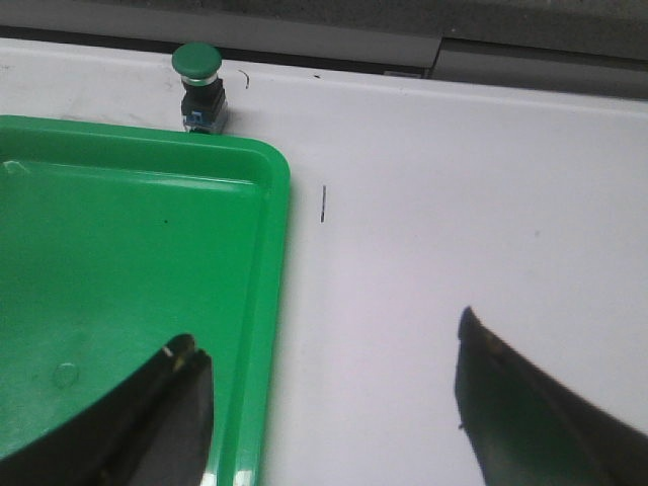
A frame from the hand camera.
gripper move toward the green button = Left 10 centimetres, then up 6 centimetres, then forward 31 centimetres.
